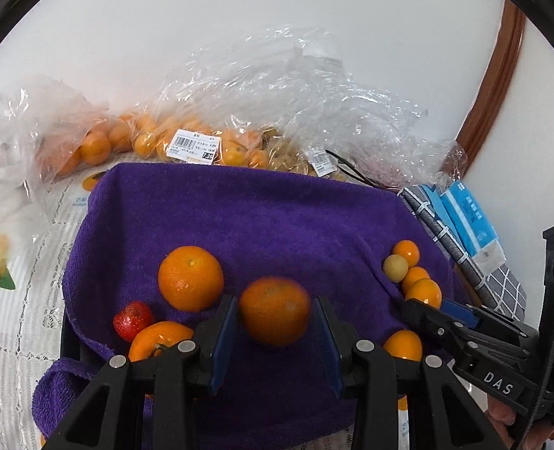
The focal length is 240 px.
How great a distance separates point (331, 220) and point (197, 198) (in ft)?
0.452

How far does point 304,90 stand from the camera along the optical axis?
0.306m

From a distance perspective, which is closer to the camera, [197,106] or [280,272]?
[280,272]

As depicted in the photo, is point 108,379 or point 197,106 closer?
point 108,379

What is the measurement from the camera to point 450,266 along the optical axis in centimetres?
20.9

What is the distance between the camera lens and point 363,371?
6.5 cm

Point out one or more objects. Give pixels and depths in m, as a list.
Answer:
- persimmon-like fruit (160, 340): 0.085 m
- purple towel (264, 213): 0.225 m
- strawberry (133, 320): 0.099 m
- large mandarin (275, 310): 0.112 m

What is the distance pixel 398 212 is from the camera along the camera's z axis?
0.883 ft

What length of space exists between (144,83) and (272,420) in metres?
0.387

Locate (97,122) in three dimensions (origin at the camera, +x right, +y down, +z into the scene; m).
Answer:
(-0.215, -0.130, 0.204)

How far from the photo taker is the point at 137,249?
15.2 centimetres

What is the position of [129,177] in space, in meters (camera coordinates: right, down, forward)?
(-0.122, -0.041, 0.166)

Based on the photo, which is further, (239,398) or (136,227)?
(136,227)

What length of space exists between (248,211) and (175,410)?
0.185m

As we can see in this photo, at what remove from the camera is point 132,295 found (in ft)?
0.415

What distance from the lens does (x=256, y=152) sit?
0.269 m

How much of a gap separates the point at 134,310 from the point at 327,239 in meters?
0.176

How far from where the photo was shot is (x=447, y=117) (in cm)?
43.2
